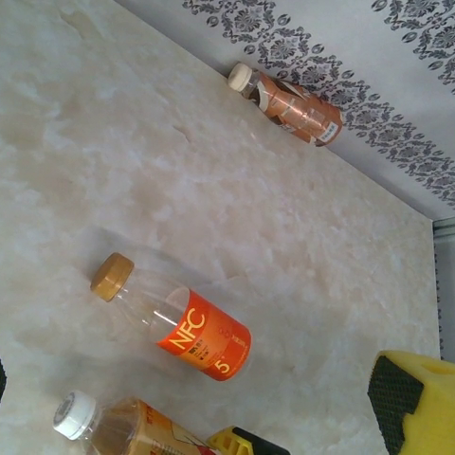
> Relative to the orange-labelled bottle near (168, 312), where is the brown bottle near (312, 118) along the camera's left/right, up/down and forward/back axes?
Right by 18.3 cm, up by 21.7 cm and forward by 16.9 cm
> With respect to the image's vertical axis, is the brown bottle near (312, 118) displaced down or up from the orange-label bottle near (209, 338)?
Up
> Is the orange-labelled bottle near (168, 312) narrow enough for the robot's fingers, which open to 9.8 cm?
Yes
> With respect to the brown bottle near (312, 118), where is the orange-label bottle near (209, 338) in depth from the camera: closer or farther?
Closer
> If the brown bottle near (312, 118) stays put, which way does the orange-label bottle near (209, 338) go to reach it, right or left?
Right
